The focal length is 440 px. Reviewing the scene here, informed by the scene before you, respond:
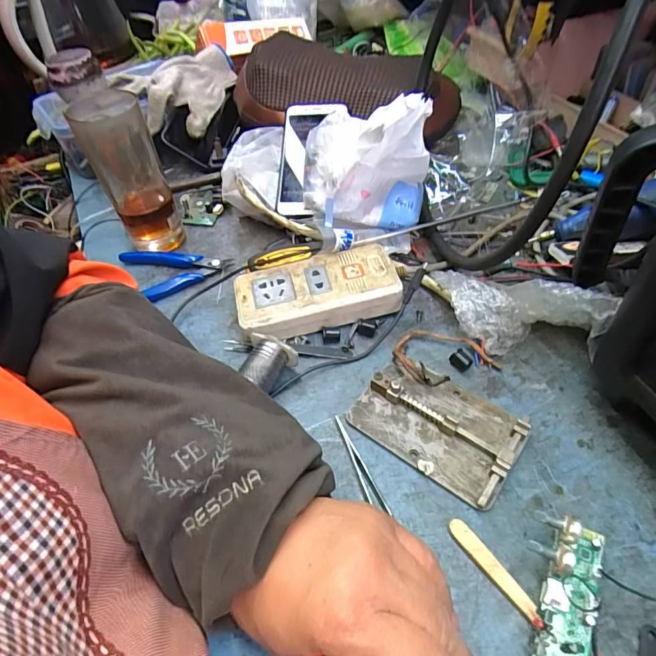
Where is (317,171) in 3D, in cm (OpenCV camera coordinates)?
(-1.0, -15.4, 43.0)

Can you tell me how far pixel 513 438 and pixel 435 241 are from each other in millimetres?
231

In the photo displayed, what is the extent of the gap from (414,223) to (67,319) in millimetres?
330

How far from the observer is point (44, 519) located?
0.187m

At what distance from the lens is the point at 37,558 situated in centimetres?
17.6

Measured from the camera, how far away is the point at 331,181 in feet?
1.390

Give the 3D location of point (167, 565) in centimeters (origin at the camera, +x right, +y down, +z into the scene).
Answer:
(-8.4, 12.4, 22.9)

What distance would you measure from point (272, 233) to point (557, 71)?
0.428m

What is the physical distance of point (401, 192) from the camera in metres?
0.453

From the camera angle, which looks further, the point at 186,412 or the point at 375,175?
the point at 375,175

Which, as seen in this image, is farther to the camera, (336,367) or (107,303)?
(336,367)

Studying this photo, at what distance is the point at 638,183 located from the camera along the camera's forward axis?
10.69 inches

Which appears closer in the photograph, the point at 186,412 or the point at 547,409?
the point at 186,412

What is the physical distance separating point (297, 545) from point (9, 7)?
905 mm

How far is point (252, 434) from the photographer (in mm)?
251

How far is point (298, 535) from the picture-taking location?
0.742ft

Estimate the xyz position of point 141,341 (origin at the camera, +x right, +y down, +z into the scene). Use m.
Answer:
(-0.120, 0.008, 0.282)

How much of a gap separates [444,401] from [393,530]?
13.3 cm

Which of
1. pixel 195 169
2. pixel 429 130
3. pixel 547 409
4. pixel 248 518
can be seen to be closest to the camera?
pixel 248 518

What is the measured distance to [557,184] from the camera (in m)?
0.291

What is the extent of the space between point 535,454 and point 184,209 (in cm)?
45.6

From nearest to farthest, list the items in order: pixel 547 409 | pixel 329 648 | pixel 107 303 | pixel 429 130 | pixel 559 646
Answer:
pixel 329 648 < pixel 559 646 < pixel 107 303 < pixel 547 409 < pixel 429 130

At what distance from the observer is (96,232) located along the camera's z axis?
53.0 centimetres
